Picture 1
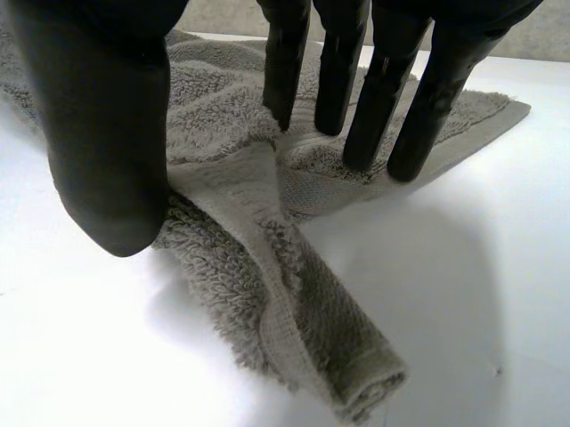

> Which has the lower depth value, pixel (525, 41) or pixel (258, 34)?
Pixel (525, 41).
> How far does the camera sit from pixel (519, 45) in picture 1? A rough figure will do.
49 cm.
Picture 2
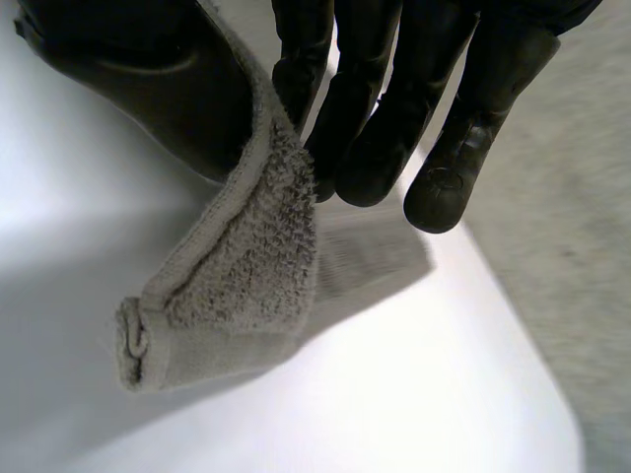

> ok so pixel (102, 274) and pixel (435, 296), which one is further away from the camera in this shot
Pixel (435, 296).
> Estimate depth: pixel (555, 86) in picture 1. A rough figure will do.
36 cm.
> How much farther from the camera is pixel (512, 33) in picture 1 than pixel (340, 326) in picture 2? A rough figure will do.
23 cm.
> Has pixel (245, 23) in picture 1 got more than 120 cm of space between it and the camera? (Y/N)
N.
